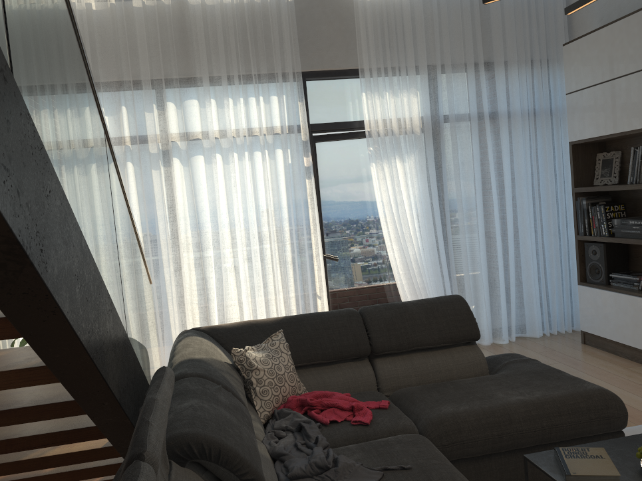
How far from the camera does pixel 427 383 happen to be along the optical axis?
127 inches

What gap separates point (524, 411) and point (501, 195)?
9.48 ft

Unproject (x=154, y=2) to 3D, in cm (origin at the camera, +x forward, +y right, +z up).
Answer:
(450, -127, 183)

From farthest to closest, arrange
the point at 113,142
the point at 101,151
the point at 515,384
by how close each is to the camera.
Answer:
the point at 113,142 → the point at 515,384 → the point at 101,151

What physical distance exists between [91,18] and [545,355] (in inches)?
175

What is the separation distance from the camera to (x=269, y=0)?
4.67 metres

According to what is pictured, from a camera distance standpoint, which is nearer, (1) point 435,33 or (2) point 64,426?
(2) point 64,426

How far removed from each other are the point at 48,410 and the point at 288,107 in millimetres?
3425

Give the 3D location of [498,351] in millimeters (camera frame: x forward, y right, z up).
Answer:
(4978, 1493, -937)

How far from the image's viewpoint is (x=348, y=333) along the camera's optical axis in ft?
10.7

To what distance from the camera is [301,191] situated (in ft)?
15.6

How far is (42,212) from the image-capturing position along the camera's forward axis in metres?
1.06

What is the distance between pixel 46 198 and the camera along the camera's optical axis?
1.09 metres

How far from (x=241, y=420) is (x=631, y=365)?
3.38m

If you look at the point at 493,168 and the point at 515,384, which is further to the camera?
the point at 493,168

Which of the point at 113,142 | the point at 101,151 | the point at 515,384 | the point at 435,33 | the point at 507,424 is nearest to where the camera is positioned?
the point at 101,151

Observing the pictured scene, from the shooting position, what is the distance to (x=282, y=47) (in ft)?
15.8

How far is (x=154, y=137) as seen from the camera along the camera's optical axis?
14.9 ft

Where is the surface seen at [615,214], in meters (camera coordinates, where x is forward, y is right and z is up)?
(4.57, 2.27, 0.20)

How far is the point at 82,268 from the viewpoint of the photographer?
52.4 inches

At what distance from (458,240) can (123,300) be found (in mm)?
3525

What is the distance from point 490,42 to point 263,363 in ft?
12.0

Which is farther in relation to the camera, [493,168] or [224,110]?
[493,168]
